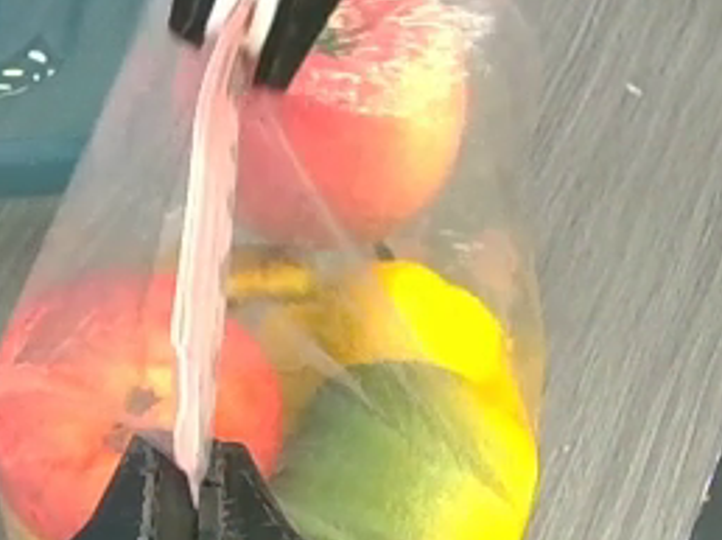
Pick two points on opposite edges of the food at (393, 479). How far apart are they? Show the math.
Actual size: about 5.4 cm
Endpoints: (293, 439), (521, 531)
Size in the image = sqrt((521 - 293)^2 + (531 - 439)^2) = 246 px
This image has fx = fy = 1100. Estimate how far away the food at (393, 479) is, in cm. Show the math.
Distance = focal length * actual size / size in the image = 1100 * 5.4 / 246 = 24.1 cm
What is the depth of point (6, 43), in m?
0.558
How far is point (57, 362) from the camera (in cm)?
22.8
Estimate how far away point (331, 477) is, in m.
0.232
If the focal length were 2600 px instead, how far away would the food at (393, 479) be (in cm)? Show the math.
Distance = focal length * actual size / size in the image = 2600 * 5.4 / 246 = 57.1 cm
